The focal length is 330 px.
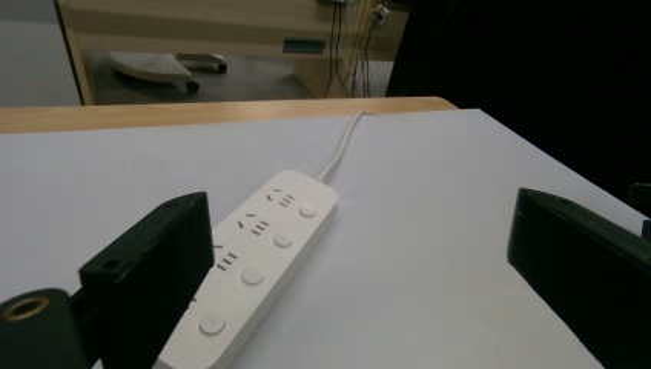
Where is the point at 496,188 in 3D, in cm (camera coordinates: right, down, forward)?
(23.6, 0.5, 45.9)

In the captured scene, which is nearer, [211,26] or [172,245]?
[172,245]

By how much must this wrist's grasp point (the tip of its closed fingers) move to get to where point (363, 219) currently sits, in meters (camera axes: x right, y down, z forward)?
(0.030, 0.029, 0.239)

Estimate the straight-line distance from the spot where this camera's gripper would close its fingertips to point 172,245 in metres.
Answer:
0.059

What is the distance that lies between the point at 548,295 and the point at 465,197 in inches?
14.49

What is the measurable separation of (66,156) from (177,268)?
343 mm

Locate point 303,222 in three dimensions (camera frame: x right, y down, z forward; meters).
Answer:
(-0.020, 0.032, 0.288)

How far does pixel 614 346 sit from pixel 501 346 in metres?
0.243

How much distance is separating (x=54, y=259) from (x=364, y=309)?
23.9 cm

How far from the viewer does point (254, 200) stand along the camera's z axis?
295mm

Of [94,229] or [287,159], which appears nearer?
[94,229]

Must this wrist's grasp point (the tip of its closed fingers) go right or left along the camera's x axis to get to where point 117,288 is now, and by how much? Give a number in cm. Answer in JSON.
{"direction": "left", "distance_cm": 4.7}

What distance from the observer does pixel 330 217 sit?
32.2cm

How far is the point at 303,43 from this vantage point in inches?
61.39

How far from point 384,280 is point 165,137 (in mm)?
294

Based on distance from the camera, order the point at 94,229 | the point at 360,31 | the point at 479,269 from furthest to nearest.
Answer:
the point at 360,31 > the point at 479,269 > the point at 94,229

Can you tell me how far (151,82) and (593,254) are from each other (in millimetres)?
2044

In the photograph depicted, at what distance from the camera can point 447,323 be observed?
276mm

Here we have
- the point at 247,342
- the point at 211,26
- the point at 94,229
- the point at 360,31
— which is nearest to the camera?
the point at 247,342

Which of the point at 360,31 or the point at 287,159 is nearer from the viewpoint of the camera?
the point at 287,159

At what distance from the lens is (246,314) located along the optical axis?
21.3 cm

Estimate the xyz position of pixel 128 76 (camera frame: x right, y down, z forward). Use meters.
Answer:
(-1.053, -0.578, 1.762)

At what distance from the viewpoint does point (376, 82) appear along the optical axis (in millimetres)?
1871

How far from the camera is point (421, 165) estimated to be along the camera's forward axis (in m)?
0.463

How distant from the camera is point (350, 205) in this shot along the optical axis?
36.6 cm

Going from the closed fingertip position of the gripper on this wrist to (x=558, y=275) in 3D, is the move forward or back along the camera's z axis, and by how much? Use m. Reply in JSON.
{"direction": "back", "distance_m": 0.036}

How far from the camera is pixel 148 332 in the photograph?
0.068m
